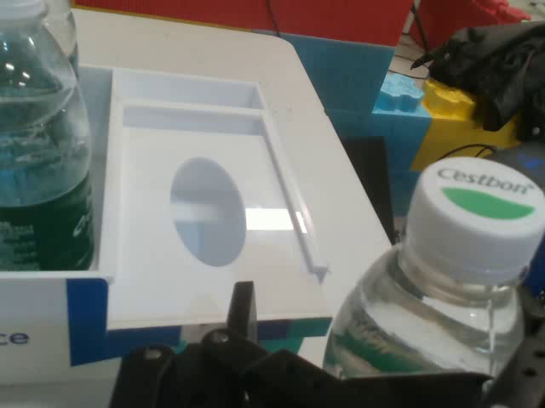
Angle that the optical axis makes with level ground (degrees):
38°
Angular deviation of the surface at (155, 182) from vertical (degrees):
88°
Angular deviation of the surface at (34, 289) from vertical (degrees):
1°
